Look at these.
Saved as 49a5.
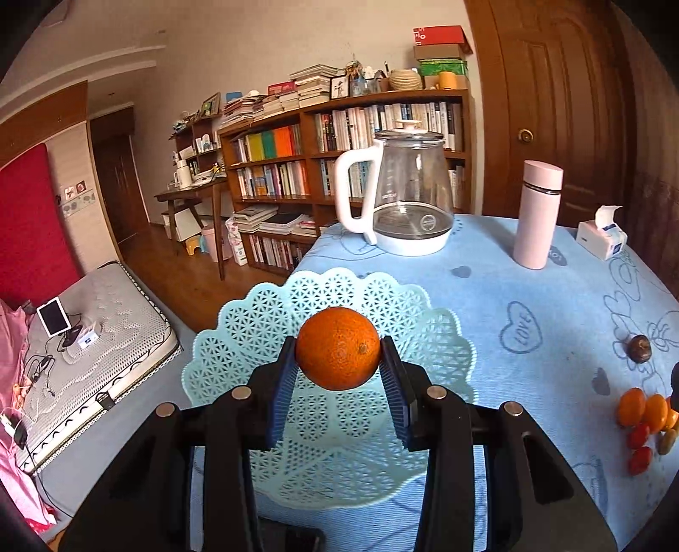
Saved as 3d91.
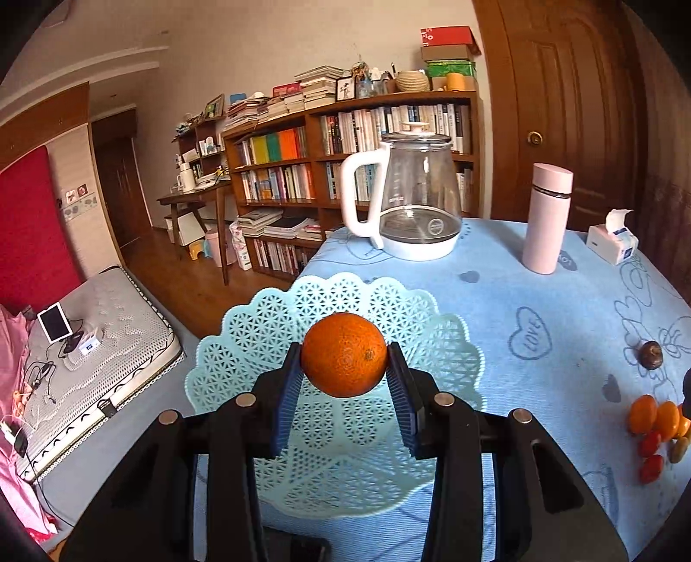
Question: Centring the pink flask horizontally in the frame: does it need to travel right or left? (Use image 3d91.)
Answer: left

